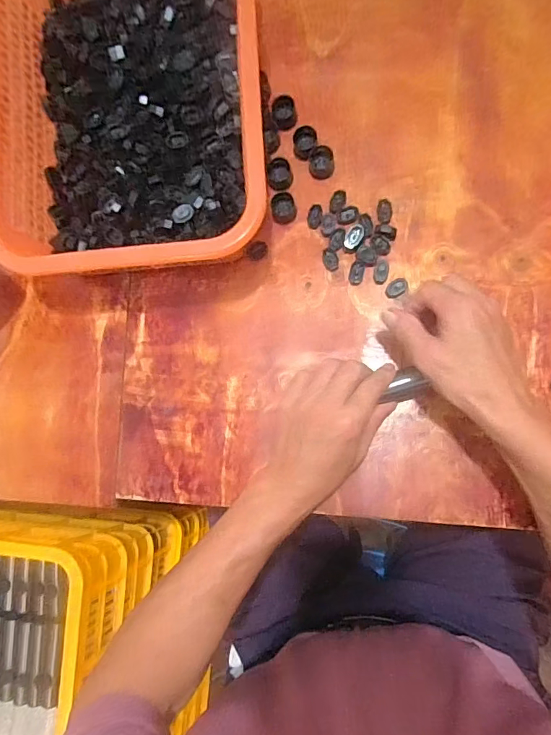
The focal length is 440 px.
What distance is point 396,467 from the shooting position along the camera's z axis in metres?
0.412

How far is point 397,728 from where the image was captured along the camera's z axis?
0.243m

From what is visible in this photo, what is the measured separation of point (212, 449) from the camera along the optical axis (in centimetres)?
44.1

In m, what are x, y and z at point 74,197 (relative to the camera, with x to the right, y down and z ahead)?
(-0.201, -0.163, 0.481)

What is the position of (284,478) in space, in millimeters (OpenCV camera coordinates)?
(9, 101, 372)

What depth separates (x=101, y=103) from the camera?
0.488 m

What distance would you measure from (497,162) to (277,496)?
38.6 cm

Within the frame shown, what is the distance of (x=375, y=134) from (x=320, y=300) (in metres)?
0.177

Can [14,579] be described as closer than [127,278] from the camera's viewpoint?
No

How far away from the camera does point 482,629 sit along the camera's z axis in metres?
0.443

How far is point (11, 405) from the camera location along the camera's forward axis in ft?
1.587

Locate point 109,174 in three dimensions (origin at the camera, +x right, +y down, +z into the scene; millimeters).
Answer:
(-165, -186, 483)

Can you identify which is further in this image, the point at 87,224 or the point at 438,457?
the point at 87,224

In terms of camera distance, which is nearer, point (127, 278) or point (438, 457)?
point (438, 457)

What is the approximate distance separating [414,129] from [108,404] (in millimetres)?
419

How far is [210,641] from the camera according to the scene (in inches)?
13.00

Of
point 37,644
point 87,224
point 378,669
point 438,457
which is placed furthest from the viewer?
point 37,644

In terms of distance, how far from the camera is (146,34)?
1.585ft

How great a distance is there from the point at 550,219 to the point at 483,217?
0.204ft

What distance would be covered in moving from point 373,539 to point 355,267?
709 millimetres

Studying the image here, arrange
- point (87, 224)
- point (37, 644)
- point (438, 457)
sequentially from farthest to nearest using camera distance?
point (37, 644) > point (87, 224) > point (438, 457)

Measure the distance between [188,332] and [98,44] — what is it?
0.287m

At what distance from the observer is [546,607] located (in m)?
0.438
